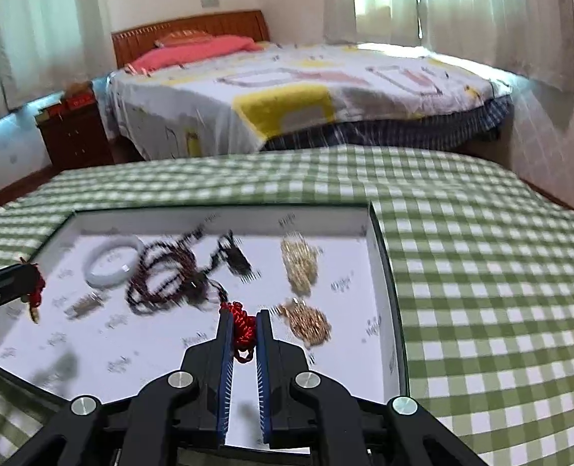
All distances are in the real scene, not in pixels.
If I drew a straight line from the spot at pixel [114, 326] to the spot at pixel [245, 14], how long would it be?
around 291.2 centimetres
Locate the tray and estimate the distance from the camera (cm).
[220, 218], 29.3 centimetres
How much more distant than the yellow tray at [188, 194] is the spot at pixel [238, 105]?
not in this picture
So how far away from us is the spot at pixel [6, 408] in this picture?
around 13.6 centimetres
